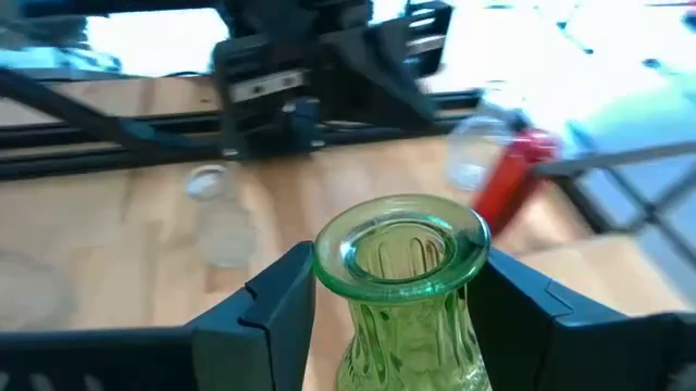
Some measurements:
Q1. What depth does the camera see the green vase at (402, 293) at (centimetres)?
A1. 8.1

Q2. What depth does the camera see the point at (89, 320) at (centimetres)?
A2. 31.3

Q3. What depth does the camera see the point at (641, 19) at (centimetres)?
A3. 311.9

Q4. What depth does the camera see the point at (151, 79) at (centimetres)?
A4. 53.5

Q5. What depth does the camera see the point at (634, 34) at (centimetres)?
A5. 291.8

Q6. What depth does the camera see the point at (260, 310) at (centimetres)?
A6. 6.4

